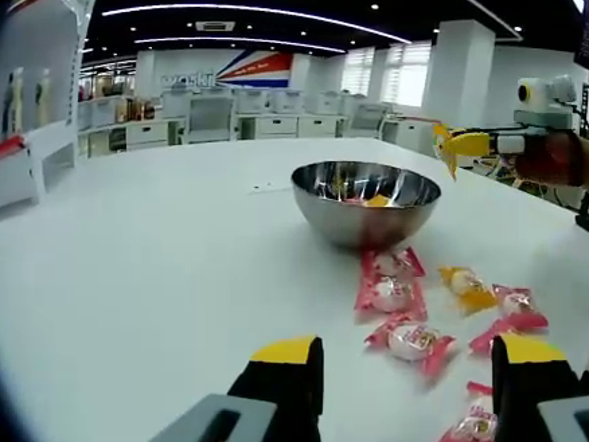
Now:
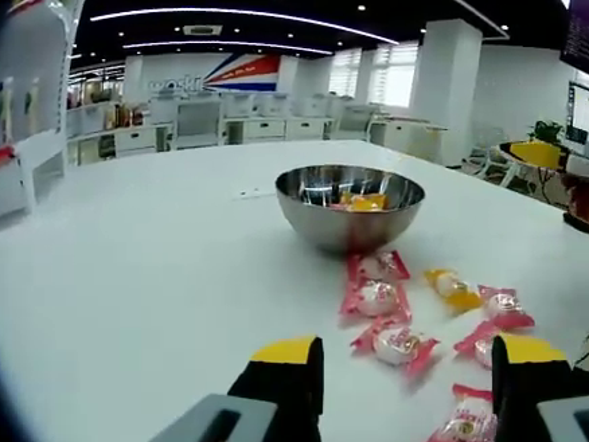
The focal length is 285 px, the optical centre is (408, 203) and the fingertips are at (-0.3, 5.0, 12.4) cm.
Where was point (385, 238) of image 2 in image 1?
[400, 235]
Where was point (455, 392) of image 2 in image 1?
[469, 390]
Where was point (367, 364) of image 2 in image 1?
[382, 360]
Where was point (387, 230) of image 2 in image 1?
[403, 227]
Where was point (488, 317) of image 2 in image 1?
[503, 316]
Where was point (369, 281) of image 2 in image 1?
[384, 277]
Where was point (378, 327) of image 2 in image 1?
[393, 323]
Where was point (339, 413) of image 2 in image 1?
[353, 409]
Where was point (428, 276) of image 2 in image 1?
[443, 273]
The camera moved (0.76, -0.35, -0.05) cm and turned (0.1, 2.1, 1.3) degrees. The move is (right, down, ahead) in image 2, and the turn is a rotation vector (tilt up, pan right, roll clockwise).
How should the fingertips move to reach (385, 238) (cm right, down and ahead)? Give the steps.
Match in image 1: (400, 235)
Lens distortion: small
With the camera's turn undone = (400, 235) rotated by (-0.1, -2.1, -1.3) degrees = (390, 236)
Shift in x = 390 - 385 = 5 px, too small to triangulate
Estimated depth ≈ 33.2 cm
Right of the camera = (x - centre x) * depth / focal length = (385 - 408) * 33.2 / 285 = -2.7 cm
Down from the camera = (y - centre y) * depth / focal length = (238 - 203) * 33.2 / 285 = 4.1 cm
From the fingertips = (right, down, depth) - fingertips = (-2.7, 4.1, 33.2) - (-0.3, 5.0, 12.4) = (-2.4, -0.9, 20.8) cm
Would the fingertips close on that exact spot? no
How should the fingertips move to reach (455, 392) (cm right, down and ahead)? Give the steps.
Match in image 1: (469, 390)
Lens distortion: too large to triangulate
Estimated depth ≈ 18.1 cm
Right of the camera ≈ 3.6 cm
Down from the camera ≈ 14.5 cm
From the fingertips = (right, down, depth) - fingertips = (3.6, 14.5, 18.1) - (-0.3, 5.0, 12.4) = (3.9, 9.5, 5.7) cm
Would the fingertips close on that exact spot? no
